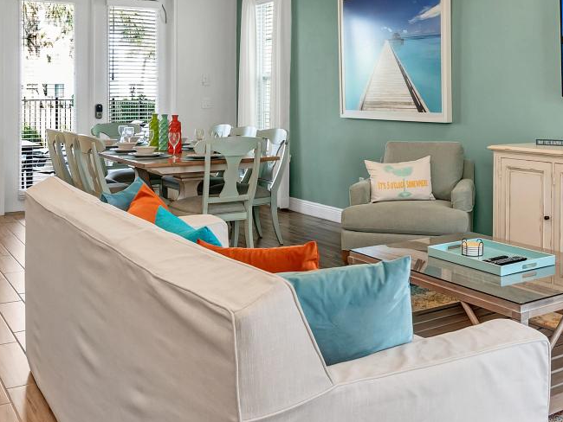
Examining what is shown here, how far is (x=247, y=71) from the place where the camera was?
25.5 feet

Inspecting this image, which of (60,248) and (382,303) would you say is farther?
(60,248)

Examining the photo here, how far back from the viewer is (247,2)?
25.4ft

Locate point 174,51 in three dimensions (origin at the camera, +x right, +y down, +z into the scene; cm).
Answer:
(-115, -175, 779)

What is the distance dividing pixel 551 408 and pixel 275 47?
519 cm

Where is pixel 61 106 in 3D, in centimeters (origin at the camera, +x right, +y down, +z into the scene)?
(-218, -108, 744)

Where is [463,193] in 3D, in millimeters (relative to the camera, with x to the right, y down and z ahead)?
(1222, -126, 4733)

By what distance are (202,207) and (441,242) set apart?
77.9 inches

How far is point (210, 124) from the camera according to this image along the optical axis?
8.20 m

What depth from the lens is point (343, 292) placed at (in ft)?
5.66

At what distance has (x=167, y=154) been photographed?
18.0 ft

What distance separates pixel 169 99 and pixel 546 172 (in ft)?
15.9

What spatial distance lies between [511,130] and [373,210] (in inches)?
43.9

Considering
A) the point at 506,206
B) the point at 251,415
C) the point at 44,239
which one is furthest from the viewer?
the point at 506,206

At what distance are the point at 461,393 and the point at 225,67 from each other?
269 inches

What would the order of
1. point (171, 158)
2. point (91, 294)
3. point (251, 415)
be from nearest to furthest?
point (251, 415) < point (91, 294) < point (171, 158)

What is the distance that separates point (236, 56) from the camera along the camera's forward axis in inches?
320

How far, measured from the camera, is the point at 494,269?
9.56 feet

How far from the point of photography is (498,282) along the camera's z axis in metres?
2.82

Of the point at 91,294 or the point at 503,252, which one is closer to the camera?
the point at 91,294

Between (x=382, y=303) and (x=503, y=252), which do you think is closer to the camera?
(x=382, y=303)

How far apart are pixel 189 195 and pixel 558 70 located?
104 inches

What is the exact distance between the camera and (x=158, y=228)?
2.16m
